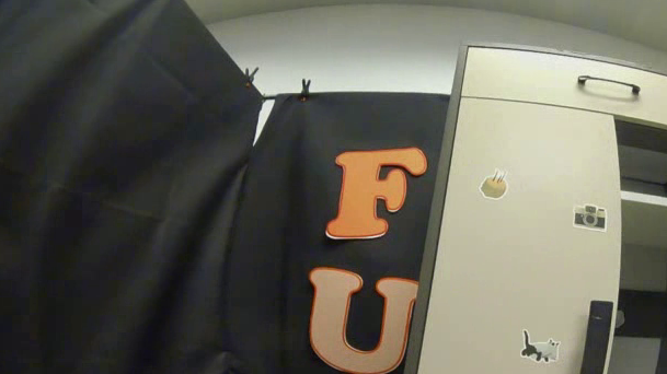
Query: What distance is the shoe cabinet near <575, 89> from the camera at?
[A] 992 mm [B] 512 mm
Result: [B]
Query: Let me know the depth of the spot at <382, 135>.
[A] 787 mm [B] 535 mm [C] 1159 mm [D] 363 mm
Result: [C]
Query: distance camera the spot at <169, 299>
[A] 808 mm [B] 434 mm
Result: [A]
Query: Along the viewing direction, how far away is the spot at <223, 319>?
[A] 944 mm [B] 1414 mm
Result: [A]
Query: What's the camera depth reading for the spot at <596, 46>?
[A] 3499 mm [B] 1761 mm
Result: [B]
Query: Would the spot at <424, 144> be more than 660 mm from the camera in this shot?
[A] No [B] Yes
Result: [B]
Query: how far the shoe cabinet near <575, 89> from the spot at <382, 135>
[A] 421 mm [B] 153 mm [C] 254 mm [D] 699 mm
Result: [D]
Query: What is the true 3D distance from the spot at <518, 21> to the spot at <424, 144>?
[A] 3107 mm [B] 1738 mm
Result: [B]
